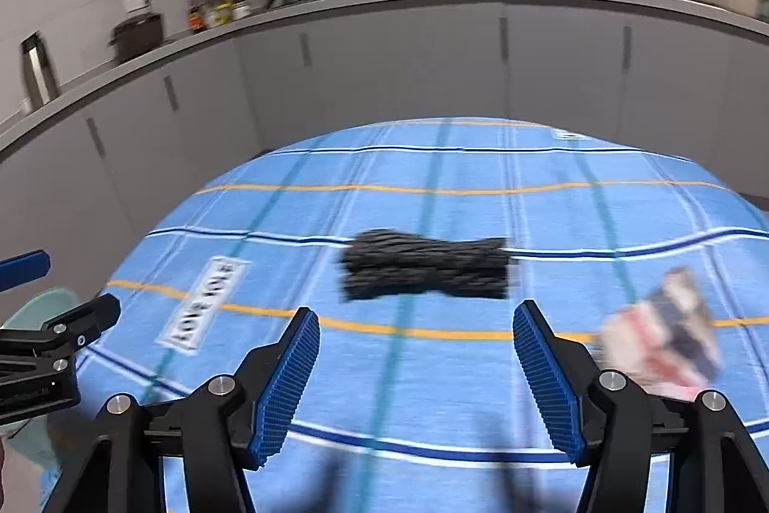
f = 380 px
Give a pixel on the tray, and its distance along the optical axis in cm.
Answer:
not in frame
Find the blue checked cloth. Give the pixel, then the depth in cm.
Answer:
(478, 425), 17.1 centimeters
